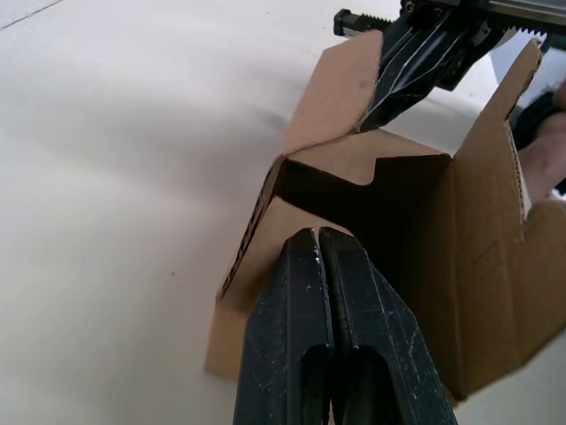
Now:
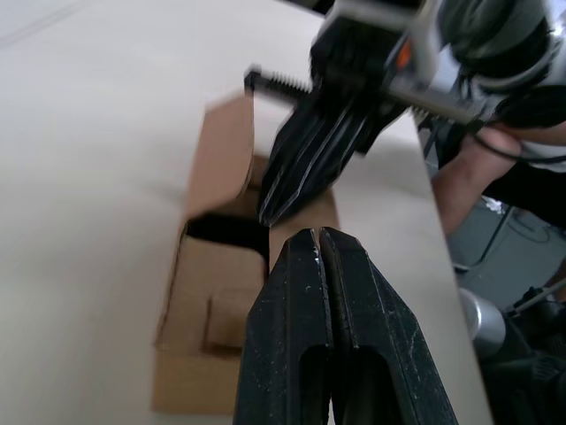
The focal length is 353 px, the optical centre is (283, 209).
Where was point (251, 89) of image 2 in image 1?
[340, 25]
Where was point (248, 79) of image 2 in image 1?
[338, 16]
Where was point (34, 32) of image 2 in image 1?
out of view
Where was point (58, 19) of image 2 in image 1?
out of view
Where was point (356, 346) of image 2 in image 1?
on the gripper
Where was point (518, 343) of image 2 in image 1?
out of view
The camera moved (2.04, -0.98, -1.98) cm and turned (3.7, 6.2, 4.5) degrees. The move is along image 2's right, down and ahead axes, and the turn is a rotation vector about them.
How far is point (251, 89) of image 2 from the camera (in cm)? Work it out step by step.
Match in image 1: (340, 25)
Lens distortion: small
Corrected for the turn = (340, 25) rotated by (-3.7, -6.2, -4.5) degrees = (287, 52)
Parallax in y = 52 − 89 = -37 px
Pixels from centre = 52 − 209 = -157 px
Depth = (focal length × move down − pixels from centre × move ahead) / parallax = (353 × (-0.98) − (-157) × (-1.98)) / (-37) = (-345.94 − 310.86) / (-37) = -656.8 / (-37) = 17.8 cm
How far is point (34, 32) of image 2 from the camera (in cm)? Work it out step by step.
Match in image 1: out of view, so can't triangulate
Depth by eye ≈ 32.3 cm
